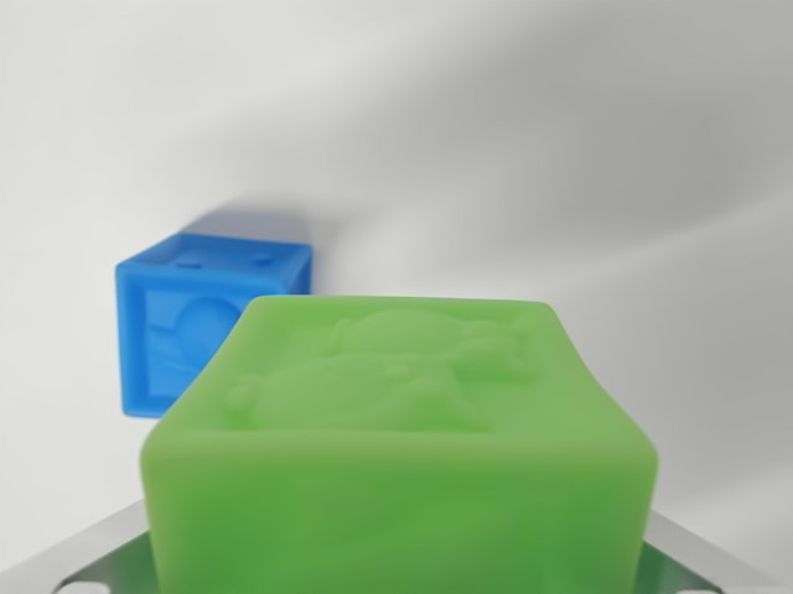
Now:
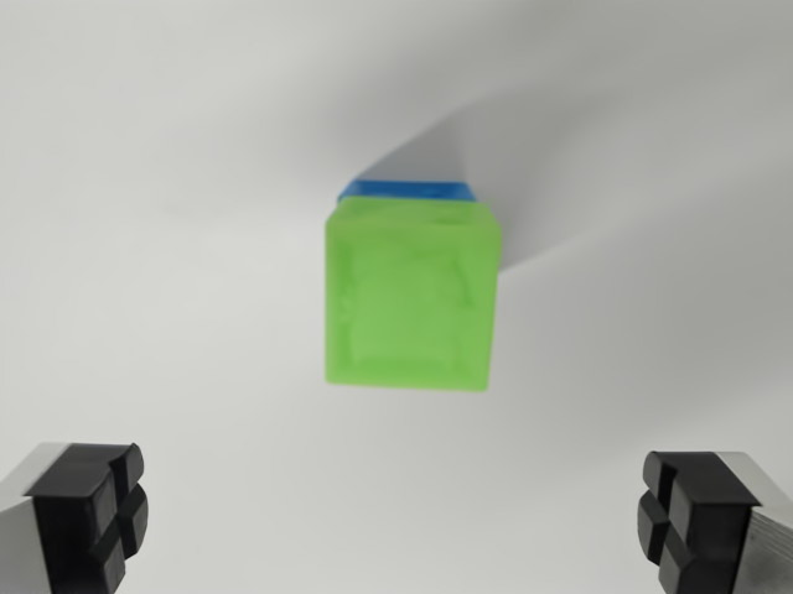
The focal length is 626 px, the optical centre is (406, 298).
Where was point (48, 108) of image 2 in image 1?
out of view
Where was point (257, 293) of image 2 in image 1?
[67, 354]
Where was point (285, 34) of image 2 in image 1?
[95, 59]
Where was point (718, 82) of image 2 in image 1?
[600, 151]
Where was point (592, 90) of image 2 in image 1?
[456, 151]
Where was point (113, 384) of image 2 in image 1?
out of view
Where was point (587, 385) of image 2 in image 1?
hidden
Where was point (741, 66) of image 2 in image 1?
[627, 135]
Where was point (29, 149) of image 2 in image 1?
out of view
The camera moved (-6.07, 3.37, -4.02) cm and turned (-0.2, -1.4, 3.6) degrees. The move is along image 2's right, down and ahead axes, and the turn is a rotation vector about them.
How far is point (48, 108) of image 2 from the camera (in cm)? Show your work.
Same point in image 1: out of view, so can't triangulate
Depth ≈ 28.4 cm
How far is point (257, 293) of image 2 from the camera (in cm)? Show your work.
Same point in image 1: (67, 354)
Lens distortion: small
Without the rotation = (67, 354) rotated by (0.2, 1.4, -3.6) degrees = (91, 372)
Parallax in x = 91 - 257 = -166 px
Pixels from centre = 91 - 406 = -315 px
Depth = (focal length · move right - pixels from centre · move ahead) / parallax = (626 · (-6.07) - (-315) · (-4.02)) / (-166) = (-3799.82 - 1266.3) / (-166) = -5066.12 / (-166) = 30.5 cm
